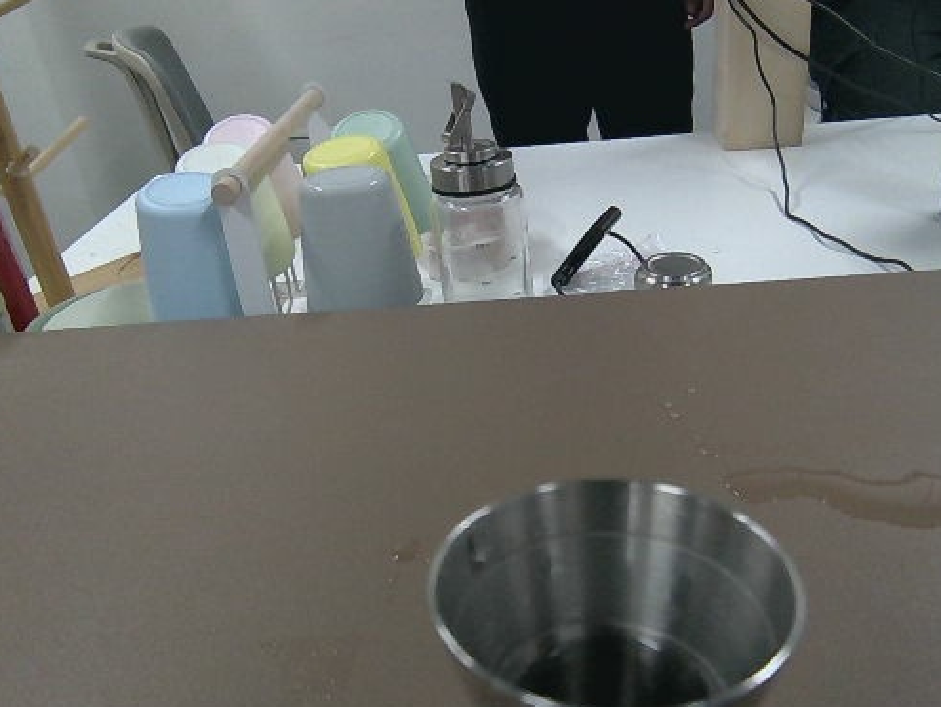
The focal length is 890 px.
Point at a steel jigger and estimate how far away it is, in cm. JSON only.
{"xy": [616, 633], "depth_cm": 20.5}
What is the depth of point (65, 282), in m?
0.759
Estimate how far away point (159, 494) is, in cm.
36.4
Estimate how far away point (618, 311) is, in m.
0.477
